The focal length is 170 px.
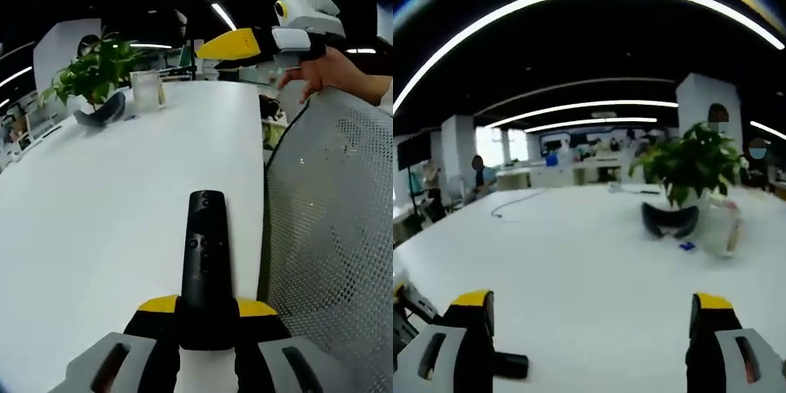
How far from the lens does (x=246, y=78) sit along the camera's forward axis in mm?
4175

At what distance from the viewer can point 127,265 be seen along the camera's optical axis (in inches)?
5.68

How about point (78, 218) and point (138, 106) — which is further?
point (138, 106)

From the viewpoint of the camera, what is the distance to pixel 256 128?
36.1 centimetres

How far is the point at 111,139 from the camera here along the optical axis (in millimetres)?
359

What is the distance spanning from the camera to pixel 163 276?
0.136m

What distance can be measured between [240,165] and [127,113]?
0.474 m

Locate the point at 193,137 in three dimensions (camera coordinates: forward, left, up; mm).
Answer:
(322, 7, 113)

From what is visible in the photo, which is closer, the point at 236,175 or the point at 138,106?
the point at 236,175

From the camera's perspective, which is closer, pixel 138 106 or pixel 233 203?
pixel 233 203

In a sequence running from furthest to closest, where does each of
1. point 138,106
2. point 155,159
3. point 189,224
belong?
1. point 138,106
2. point 155,159
3. point 189,224

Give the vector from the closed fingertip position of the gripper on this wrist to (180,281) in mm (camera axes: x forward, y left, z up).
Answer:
(11, 20, -11)

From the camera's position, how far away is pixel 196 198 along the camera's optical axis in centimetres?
17.4

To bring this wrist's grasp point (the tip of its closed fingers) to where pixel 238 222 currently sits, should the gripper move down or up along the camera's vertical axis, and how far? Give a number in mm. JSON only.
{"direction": "up", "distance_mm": 34}

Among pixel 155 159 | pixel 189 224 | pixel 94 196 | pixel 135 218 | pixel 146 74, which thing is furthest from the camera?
pixel 146 74

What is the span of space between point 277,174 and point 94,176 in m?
0.282

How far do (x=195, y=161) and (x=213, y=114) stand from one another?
249 millimetres

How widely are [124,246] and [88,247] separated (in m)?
0.046

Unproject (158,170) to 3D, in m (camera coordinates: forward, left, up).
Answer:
(0.248, 0.056, 0.038)

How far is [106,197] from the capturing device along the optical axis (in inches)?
8.44

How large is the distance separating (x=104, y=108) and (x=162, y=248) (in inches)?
20.85

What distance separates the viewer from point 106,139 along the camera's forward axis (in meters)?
0.365

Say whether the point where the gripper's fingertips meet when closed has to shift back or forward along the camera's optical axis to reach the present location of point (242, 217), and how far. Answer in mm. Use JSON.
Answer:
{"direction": "forward", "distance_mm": 55}

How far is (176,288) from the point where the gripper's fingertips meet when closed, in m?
0.029

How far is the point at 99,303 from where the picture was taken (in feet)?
0.381

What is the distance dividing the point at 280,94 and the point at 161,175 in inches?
53.77

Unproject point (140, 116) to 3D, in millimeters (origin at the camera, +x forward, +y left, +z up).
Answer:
(464, 171, 241)
